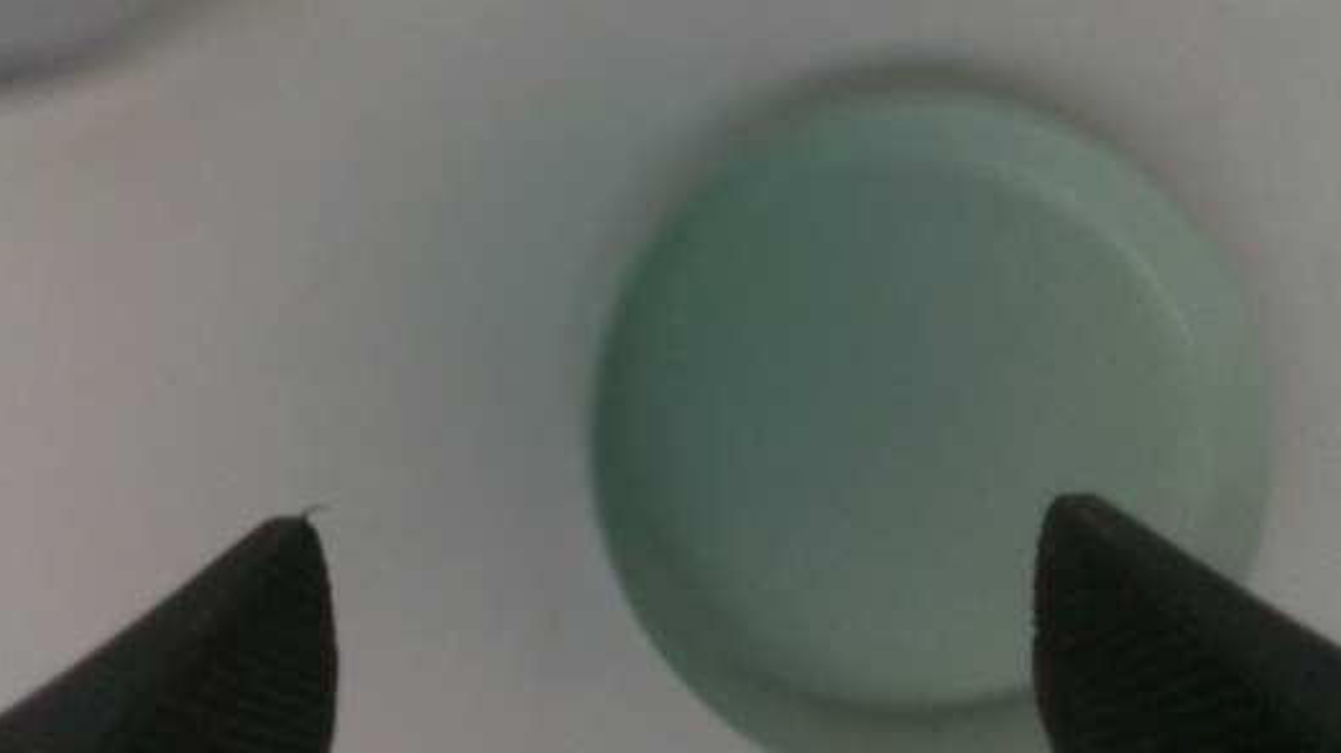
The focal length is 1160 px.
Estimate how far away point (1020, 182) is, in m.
0.326
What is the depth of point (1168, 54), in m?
0.338
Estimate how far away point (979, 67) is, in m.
0.333
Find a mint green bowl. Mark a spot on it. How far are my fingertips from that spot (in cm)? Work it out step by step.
Where the fingertips would meet: at (684, 595), depth ≈ 11.9 cm
Mint green bowl: at (931, 402), depth ≈ 31.7 cm
Ahead = object depth - fingertip depth = 31.7 - 11.9 = 19.8 cm
Right of the fingertips ≈ 7.4 cm
Down from the fingertips ≈ -0.2 cm
Distance = sqrt(ahead^2 + right^2 + down^2) = sqrt(19.8^2 + 7.4^2 + (-0.2)^2) = 21.1 cm
